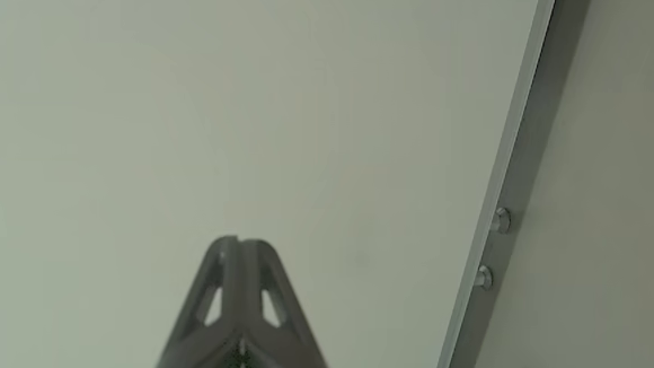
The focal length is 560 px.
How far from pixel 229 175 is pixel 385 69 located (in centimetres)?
21.7

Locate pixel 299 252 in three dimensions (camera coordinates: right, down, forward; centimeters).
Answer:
(-3.7, 9.2, 73.9)

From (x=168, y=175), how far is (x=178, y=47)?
15.1 centimetres

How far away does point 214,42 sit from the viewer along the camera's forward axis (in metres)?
0.60

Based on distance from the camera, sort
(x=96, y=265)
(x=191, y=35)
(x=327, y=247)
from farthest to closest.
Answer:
(x=327, y=247) → (x=96, y=265) → (x=191, y=35)

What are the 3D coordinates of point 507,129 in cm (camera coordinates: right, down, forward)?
(21.7, -6.5, 73.3)

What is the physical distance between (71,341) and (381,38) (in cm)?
55.6

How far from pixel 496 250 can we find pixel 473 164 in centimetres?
20.7

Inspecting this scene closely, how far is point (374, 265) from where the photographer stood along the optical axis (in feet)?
2.56

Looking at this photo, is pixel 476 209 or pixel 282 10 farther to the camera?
pixel 476 209

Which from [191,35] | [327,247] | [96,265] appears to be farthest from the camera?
[327,247]

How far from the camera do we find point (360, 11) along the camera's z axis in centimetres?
62.3

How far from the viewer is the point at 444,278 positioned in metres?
0.82

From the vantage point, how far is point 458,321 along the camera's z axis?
861 mm

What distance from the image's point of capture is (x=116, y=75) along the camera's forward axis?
0.58 meters

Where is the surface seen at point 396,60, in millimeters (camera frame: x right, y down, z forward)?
(76, -138, 658)

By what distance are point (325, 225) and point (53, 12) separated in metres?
0.41

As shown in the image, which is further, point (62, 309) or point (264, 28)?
point (62, 309)

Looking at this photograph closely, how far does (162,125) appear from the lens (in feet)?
2.03

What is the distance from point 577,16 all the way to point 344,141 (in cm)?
31.5

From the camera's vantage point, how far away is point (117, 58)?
57.4cm

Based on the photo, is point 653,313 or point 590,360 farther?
point 590,360

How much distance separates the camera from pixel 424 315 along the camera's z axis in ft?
2.75
